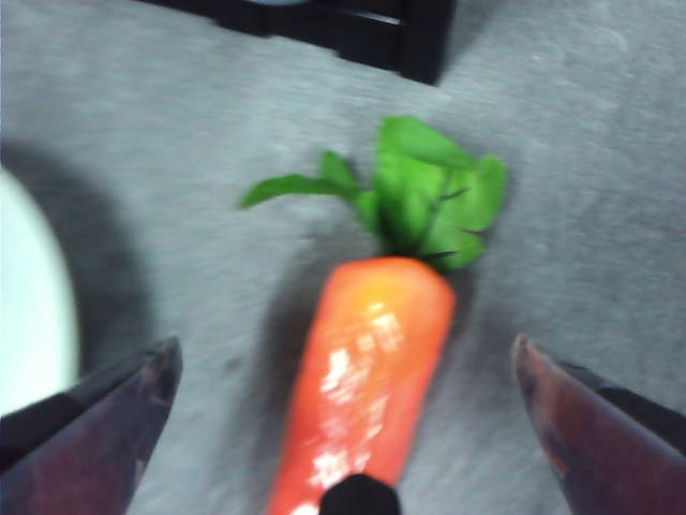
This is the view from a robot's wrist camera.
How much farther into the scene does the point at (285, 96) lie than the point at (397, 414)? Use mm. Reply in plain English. Looks like 64 mm.
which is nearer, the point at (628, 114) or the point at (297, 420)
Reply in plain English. Pretty sure it's the point at (297, 420).
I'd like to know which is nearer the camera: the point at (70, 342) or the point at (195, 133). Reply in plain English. It looks like the point at (70, 342) is nearer.
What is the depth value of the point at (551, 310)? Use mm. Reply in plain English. The depth is 165 mm.
